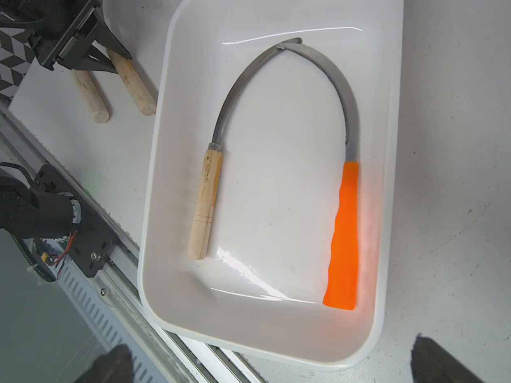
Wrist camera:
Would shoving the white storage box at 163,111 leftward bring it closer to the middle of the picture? no
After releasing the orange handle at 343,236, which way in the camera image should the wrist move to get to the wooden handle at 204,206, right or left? left
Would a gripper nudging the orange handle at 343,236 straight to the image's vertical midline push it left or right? left
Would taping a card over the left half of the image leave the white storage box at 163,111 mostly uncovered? no
